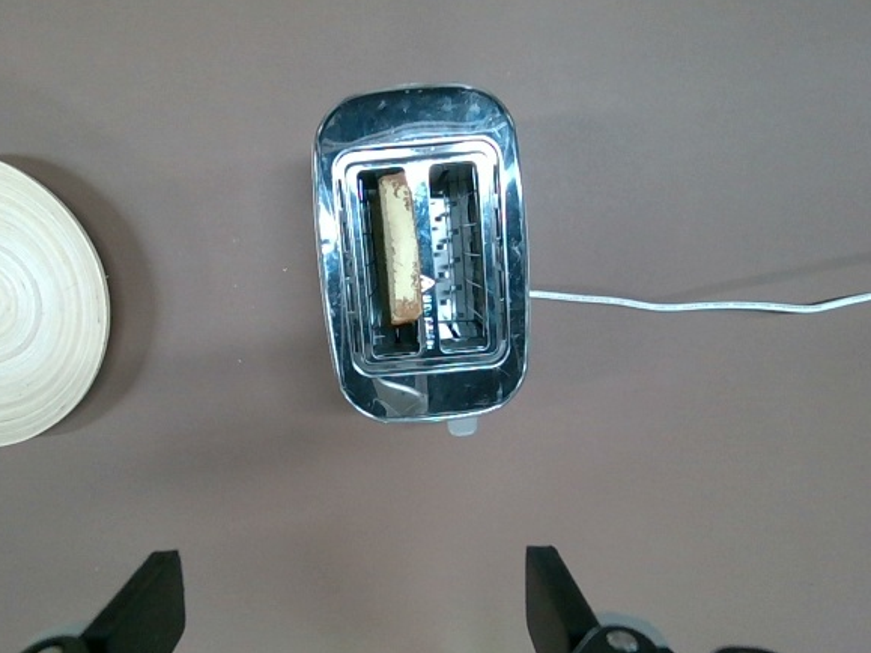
How far must the fingertips go to be at the toaster at (420, 253)? Use mm. Number only. -> 296
